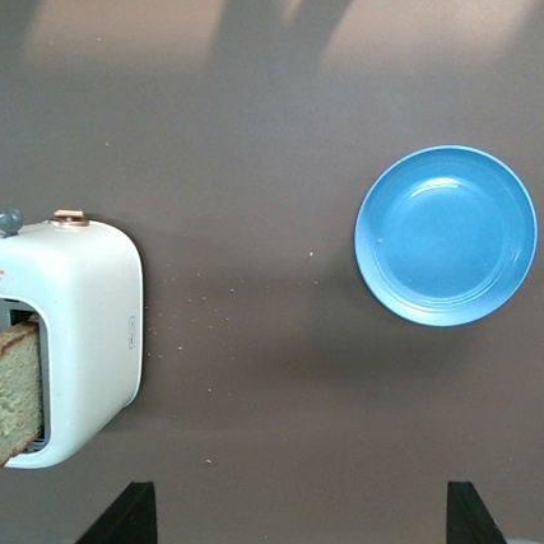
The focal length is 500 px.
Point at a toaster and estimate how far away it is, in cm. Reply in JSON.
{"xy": [68, 269], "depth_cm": 43.3}
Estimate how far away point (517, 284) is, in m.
0.548
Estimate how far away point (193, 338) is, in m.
0.602
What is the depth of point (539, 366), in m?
0.600
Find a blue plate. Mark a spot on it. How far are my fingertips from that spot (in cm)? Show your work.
Where the fingertips would meet: pixel (303, 490), depth ≈ 16.4 cm
Blue plate: pixel (447, 218), depth ≈ 55.4 cm
Forward = object depth - fingertip depth = 55.4 - 16.4 = 39.0 cm
Right of the fingertips ≈ 13.8 cm
Down from the fingertips ≈ -15.8 cm
Total distance = √(forward² + right² + down²) = √(39.0² + 13.8² + (-15.8)²) = 44.3 cm
